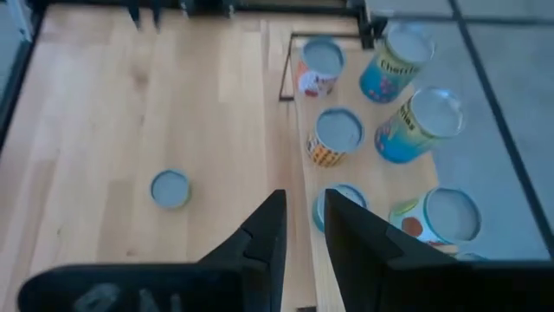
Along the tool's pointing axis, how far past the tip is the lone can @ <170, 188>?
33.0 cm
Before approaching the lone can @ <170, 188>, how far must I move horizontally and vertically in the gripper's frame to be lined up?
Left 19.3 cm, then down 16.7 cm
